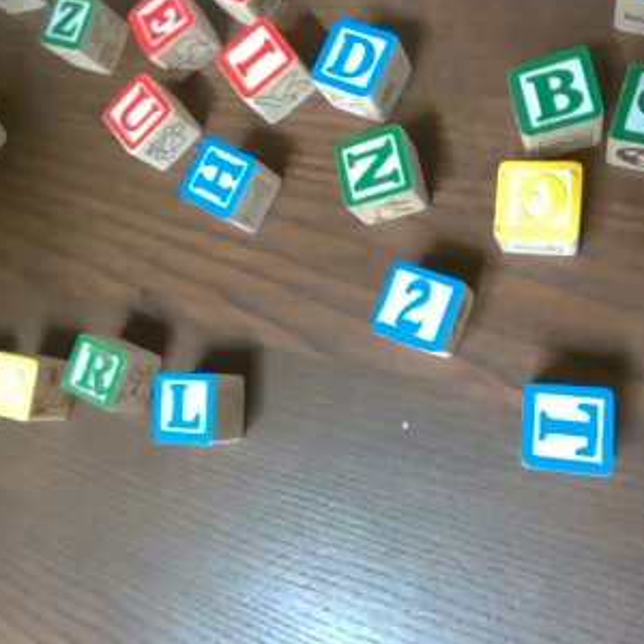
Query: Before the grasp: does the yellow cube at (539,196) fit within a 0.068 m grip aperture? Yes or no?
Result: Yes.
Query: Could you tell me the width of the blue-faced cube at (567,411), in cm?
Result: ~3.0 cm.
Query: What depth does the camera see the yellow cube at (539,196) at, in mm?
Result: ~260 mm.
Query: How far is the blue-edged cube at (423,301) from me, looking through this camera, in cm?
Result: ~27.0 cm.
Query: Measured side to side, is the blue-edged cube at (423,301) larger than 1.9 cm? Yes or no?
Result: Yes.
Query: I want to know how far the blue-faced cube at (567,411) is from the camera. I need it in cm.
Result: ~24.5 cm.
